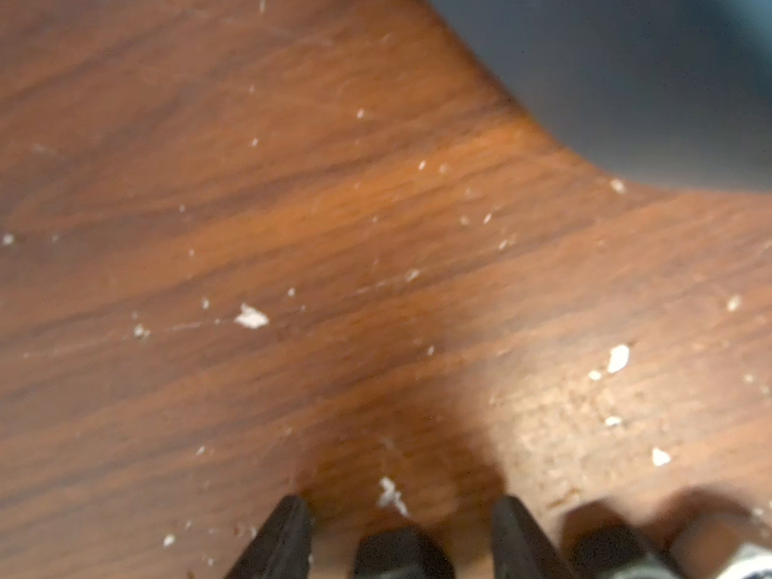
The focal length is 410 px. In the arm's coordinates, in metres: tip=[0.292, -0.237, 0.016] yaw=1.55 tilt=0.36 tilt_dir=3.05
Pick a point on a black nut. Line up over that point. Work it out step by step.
Black nut: pixel (401, 568)
Spot straight below the gripper: (395, 506)
Offset right in the picture ≈ 0.000 m
Offset up in the picture ≈ -0.005 m
Picture right, in the arm's axes = (cos(yaw), sin(yaw)) = (cos(1.55), sin(1.55)) = (0.021, 1.000)
Picture up, in the arm's axes = (-sin(yaw), cos(yaw)) = (-1.000, 0.021)
Move = offset right · picture right + offset up · picture up = 0.000 · (0.021, 1.000) + (-0.005) · (-1.000, 0.021) = (0.005, 0.000) m
New position = tip + move = (0.292, -0.237) + (0.005, 0.000) = (0.297, -0.237) m
Distance to move = √(0.005² + 0.000²) = 0.005 m
Lined up already (within 0.02 m)? 0.005 < 0.02, so yes
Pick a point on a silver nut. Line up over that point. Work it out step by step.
Silver nut: pixel (756, 571)
Spot straight below the gripper: (395, 506)
Offset right in the picture ≈ 0.077 m
Offset up in the picture ≈ -0.009 m
Picture right, in the arm's axes = (cos(yaw), sin(yaw)) = (cos(1.55), sin(1.55)) = (0.021, 1.000)
Picture up, in the arm's axes = (-sin(yaw), cos(yaw)) = (-1.000, 0.021)
Move = offset right · picture right + offset up · picture up = 0.077 · (0.021, 1.000) + (-0.009) · (-1.000, 0.021) = (0.011, 0.077) m
New position = tip + move = (0.292, -0.237) + (0.011, 0.077) = (0.303, -0.160) m
Distance to move = √(0.011² + 0.077²) = 0.078 m
Lined up already (within 0.02 m)? 0.078 ≥ 0.02, so no
